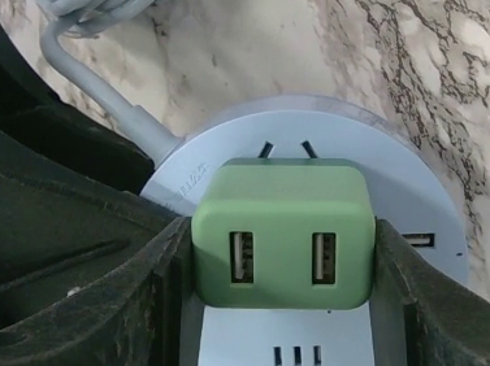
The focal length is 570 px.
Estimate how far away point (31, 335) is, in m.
0.075
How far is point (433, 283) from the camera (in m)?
0.096
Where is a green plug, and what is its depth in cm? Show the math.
Position in the image: (285, 217)
Opposite edges: (193, 233), (373, 233)
Size in pixels = 373 − 193 = 180 px
Real size ≈ 4.0 cm
Depth = focal length × real size / size in pixels = 570 × 4.0 / 180 = 12.7 cm
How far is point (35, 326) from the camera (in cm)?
7.9
